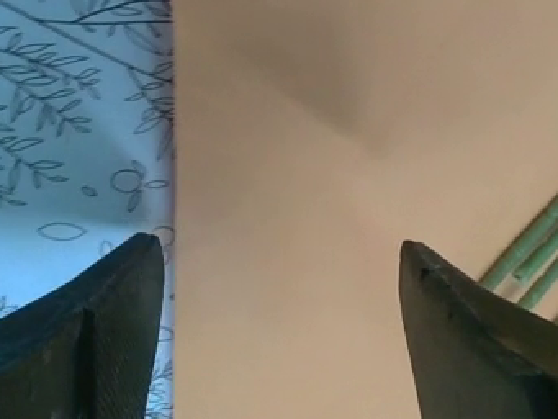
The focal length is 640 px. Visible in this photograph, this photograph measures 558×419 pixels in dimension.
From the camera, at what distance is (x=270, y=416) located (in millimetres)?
223

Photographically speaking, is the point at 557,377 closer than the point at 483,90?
Yes

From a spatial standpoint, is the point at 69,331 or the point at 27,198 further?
the point at 27,198

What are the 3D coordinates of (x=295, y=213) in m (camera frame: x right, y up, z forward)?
(0.004, -0.001, 0.177)

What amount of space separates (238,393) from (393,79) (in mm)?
111

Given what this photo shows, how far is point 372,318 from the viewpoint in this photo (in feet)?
0.71

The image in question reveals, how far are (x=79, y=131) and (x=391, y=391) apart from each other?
16.3 centimetres

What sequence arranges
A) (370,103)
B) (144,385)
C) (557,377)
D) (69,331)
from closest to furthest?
1. (557,377)
2. (69,331)
3. (144,385)
4. (370,103)

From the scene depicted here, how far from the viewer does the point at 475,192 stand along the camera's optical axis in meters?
0.20

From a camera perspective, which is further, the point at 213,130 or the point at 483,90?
the point at 483,90

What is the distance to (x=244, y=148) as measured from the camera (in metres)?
0.16

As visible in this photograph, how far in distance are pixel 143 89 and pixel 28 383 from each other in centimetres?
7.9

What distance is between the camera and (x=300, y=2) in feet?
0.47

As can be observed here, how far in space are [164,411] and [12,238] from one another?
8.1 centimetres

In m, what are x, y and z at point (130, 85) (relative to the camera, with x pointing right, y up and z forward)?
(-0.032, 0.027, 0.137)

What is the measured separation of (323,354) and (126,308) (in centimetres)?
11.1

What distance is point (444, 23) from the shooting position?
16.3cm

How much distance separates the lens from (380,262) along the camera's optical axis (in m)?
0.20

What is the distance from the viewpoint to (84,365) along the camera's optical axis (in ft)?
0.31

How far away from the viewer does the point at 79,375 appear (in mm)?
93

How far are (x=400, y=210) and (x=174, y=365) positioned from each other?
81 millimetres

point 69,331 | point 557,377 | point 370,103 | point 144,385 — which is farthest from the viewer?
point 370,103

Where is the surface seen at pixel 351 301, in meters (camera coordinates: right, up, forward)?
(0.023, -0.029, 0.207)
